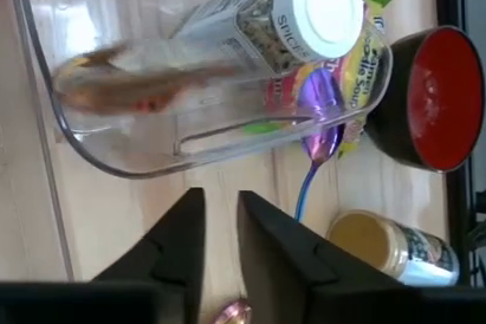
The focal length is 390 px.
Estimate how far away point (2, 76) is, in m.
0.20
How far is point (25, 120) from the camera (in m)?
0.21
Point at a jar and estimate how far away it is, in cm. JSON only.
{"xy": [403, 251], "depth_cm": 29.7}
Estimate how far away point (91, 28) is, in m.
0.23
